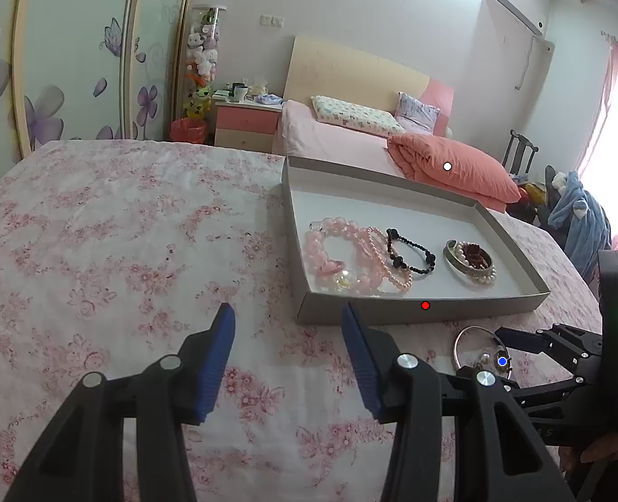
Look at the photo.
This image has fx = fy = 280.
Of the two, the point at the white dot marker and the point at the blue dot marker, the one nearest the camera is the point at the blue dot marker.
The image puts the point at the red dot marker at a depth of 190 millimetres.
